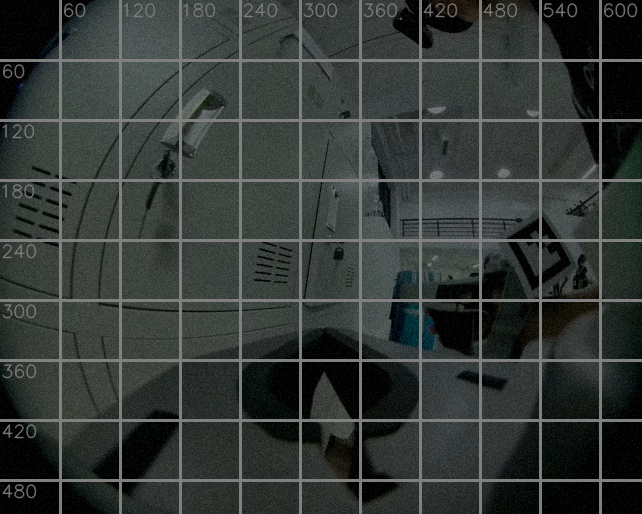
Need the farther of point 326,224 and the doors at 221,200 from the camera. Point 326,224.
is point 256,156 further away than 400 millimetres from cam no
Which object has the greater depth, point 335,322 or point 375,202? Point 375,202 is further away.
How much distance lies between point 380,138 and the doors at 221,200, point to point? Approximately 4794 millimetres.
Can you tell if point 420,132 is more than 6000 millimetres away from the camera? no
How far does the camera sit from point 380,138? Maybe 3367 millimetres.
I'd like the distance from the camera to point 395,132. I'd say 3297 millimetres.
